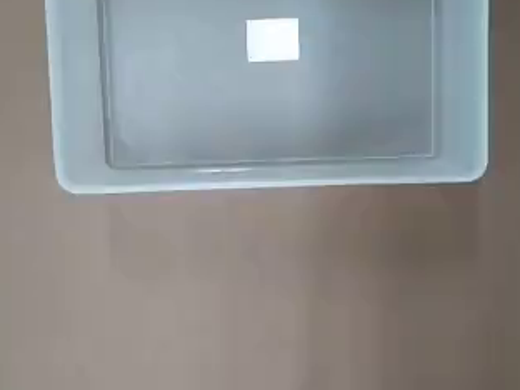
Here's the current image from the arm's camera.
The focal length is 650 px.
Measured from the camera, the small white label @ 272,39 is 57.0 centimetres away.
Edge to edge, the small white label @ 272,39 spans 4.5 centimetres.
